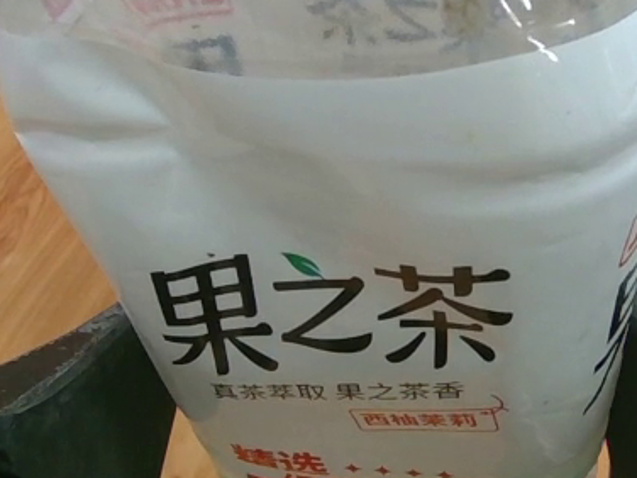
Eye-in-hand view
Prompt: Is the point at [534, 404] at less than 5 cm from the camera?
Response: nope

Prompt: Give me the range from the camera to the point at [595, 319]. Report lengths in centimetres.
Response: 9.3 cm

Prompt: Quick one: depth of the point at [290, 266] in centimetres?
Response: 9.0 cm

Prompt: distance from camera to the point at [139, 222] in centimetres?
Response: 9.0 cm

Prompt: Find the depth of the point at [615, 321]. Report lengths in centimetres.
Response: 9.7 cm

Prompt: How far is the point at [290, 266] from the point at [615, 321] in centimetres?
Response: 4.5 cm

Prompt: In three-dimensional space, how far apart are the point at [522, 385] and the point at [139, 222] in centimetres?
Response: 5.4 cm

